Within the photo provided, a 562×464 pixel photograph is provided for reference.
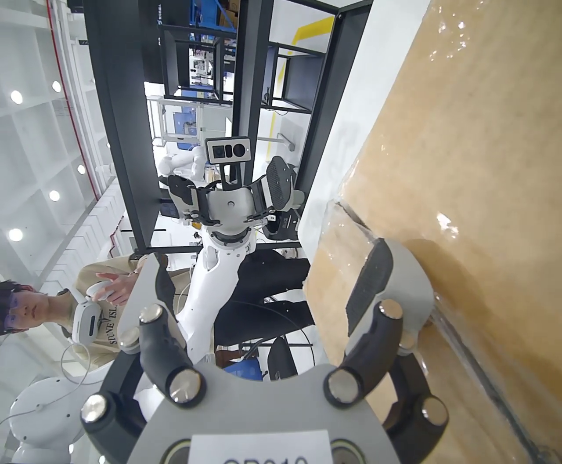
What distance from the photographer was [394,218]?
0.111 meters

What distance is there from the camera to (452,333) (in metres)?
0.085

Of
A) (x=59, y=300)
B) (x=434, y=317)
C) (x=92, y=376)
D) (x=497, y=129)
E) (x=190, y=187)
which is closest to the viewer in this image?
(x=497, y=129)

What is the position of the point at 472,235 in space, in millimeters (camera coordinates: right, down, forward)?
(75, 2, 77)

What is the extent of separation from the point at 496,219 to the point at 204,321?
0.497 m

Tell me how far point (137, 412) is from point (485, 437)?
0.414 ft

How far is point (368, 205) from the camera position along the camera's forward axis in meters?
0.128

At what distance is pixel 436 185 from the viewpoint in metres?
0.090

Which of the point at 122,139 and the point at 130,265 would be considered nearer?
the point at 122,139

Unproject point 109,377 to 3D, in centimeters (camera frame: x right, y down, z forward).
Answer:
(-5.4, 4.9, 6.7)

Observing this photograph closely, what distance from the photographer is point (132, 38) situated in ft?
1.668

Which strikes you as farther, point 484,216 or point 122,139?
point 122,139

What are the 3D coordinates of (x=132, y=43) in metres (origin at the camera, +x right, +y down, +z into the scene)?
(-0.366, -0.478, 0.507)

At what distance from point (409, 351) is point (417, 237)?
5.1 centimetres

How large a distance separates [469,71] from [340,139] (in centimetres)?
38.0

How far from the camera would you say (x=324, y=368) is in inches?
2.43

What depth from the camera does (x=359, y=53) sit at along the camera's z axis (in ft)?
1.196

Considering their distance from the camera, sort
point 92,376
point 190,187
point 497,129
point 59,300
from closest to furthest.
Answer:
point 497,129, point 190,187, point 92,376, point 59,300

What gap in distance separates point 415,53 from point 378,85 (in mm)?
294

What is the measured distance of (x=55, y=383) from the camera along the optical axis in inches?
13.61

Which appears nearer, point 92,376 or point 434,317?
point 434,317

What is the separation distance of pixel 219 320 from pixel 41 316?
0.640 meters

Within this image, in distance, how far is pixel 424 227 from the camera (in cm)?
9.5
